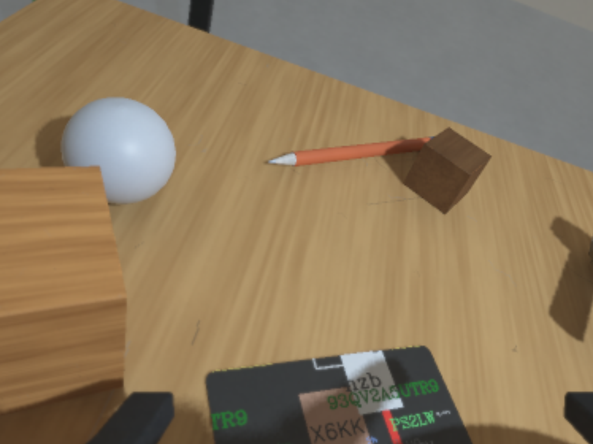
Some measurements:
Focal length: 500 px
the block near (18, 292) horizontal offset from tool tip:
left 8 centimetres
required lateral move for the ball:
left
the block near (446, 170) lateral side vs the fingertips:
right
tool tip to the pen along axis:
14 centimetres
